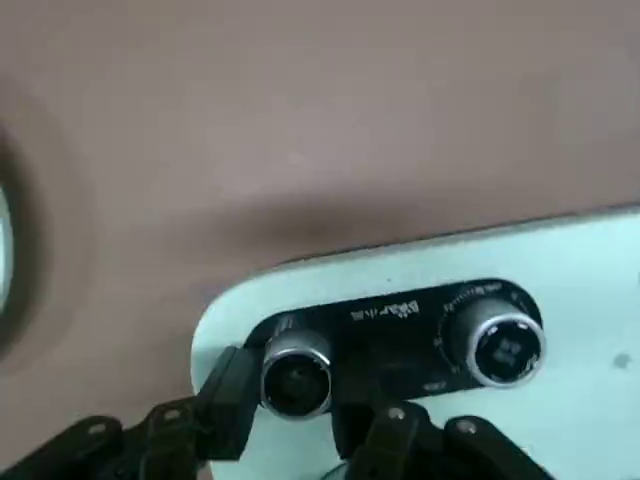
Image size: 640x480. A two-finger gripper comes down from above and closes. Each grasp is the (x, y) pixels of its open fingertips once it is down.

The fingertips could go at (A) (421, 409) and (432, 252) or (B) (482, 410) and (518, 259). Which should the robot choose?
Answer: B

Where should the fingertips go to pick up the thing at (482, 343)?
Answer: [[443, 385], [529, 285]]

